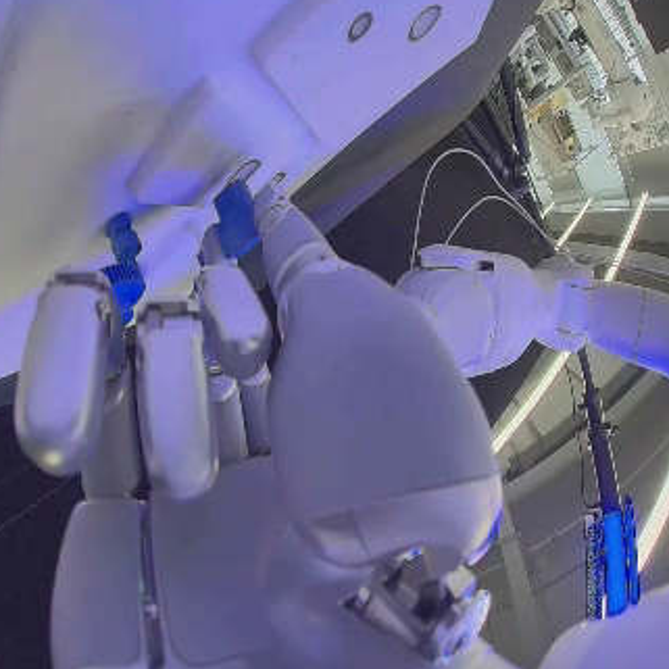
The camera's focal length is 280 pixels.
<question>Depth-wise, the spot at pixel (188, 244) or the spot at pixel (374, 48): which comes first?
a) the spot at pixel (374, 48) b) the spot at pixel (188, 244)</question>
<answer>a) the spot at pixel (374, 48)</answer>
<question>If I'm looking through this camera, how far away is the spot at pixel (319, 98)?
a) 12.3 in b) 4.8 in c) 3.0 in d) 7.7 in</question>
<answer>b) 4.8 in</answer>
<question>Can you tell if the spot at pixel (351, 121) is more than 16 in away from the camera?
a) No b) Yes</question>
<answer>a) No</answer>
